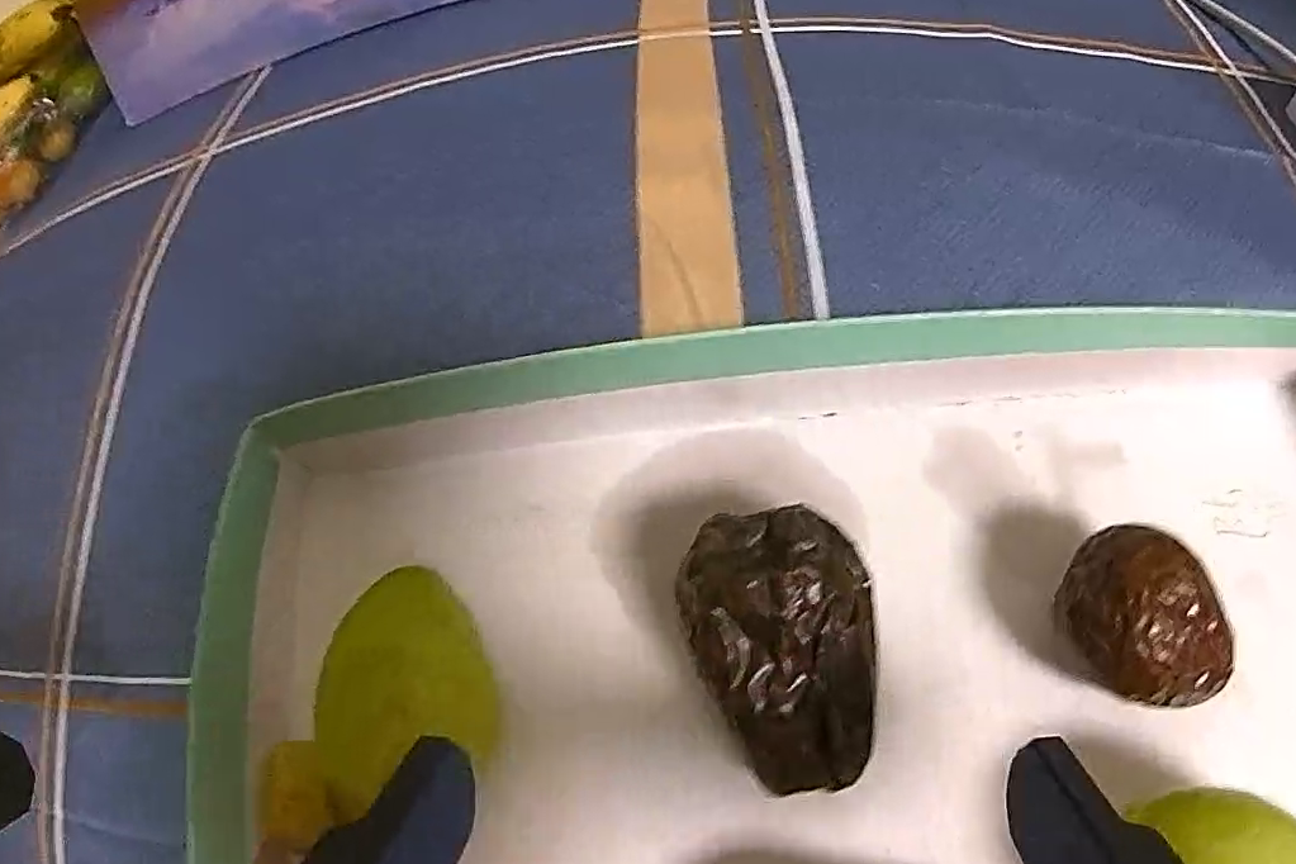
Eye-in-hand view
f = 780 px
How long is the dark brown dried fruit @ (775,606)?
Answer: 5 centimetres
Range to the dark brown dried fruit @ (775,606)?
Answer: 14 centimetres
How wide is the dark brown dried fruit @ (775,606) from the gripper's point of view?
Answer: 3 centimetres
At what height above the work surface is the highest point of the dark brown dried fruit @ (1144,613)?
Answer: 3 centimetres
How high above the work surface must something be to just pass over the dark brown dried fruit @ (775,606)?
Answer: 3 centimetres
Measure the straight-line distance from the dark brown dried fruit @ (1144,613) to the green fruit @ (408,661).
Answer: 14 centimetres
